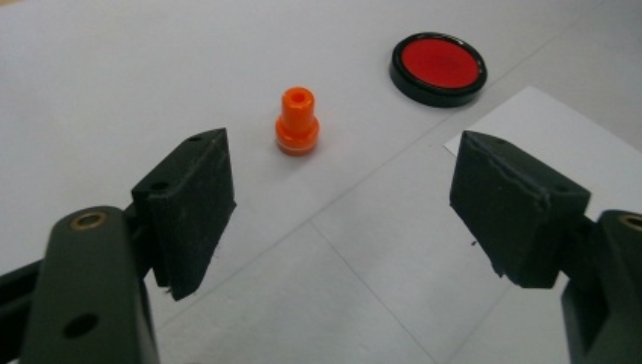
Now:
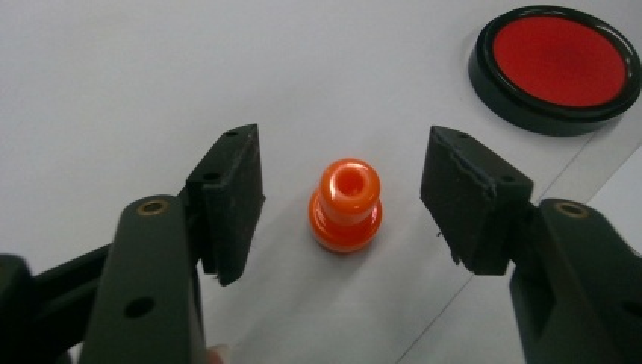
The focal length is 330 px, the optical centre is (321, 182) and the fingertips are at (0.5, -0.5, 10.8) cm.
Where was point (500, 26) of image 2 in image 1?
[403, 44]
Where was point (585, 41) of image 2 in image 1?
[454, 53]
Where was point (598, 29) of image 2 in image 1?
[461, 46]
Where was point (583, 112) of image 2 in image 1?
[457, 90]
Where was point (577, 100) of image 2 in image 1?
[454, 84]
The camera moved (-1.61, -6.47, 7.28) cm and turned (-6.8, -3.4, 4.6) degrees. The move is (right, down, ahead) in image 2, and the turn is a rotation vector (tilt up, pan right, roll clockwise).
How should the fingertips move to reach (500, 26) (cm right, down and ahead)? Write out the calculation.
Same point in image 1: (403, 44)
Lens distortion: small
With the camera's turn undone = (403, 44) rotated by (6.8, 3.4, -4.6) degrees = (416, -15)
Parallax in x = 416 - 500 = -84 px
Pixels from centre = 416 - 321 = 95 px
Depth = (focal length × move right - pixels from centre × move ahead) / parallax = (330 × (-1.61) - 95 × 7.28) / (-84) = (-531.3 - 691.6) / (-84) = -1222.9 / (-84) = 14.6 cm
Right of the camera = (x - centre x) × depth / focal length = (500 - 321) × 14.6 / 330 = 7.9 cm
Down from the camera = (y - centre y) × depth / focal length = (26 - 182) × 14.6 / 330 = -6.9 cm
Offset = (right, down, depth) - fingertips = (7.9, -6.9, 14.6) - (0.5, -0.5, 10.8) = (7.4, -6.4, 3.8) cm
Is that point where the fingertips would close? no
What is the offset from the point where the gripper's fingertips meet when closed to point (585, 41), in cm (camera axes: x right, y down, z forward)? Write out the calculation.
Same point in image 1: (454, 53)
Lens distortion: small
With the camera's turn undone = (454, 53) rotated by (6.8, 3.4, -4.6) degrees = (473, -11)
Parallax in x = 473 - 585 = -112 px
Pixels from centre = 473 - 321 = 152 px
Depth = (focal length × move right - pixels from centre × move ahead) / parallax = (330 × (-1.61) - 152 × 7.28) / (-112) = (-531.3 - 1106.56) / (-112) = -1637.86 / (-112) = 14.6 cm
Right of the camera = (x - centre x) × depth / focal length = (585 - 321) × 14.6 / 330 = 11.7 cm
Down from the camera = (y - centre y) × depth / focal length = (41 - 182) × 14.6 / 330 = -6.2 cm
Offset = (right, down, depth) - fingertips = (11.7, -6.2, 14.6) - (0.5, -0.5, 10.8) = (11.2, -5.7, 3.8) cm
Is that point where the fingertips would close? no
